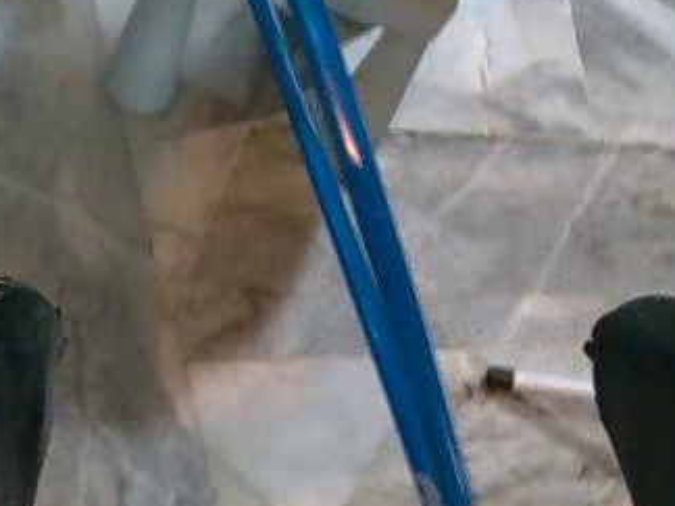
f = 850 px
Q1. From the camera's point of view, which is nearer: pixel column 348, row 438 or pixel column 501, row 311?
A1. Pixel column 348, row 438

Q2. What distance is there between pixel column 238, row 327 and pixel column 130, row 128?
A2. Around 26.3 cm

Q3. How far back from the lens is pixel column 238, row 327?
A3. Around 91.8 cm

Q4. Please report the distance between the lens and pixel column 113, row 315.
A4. Around 86.9 cm

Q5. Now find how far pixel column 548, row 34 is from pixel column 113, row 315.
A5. Around 78.7 cm

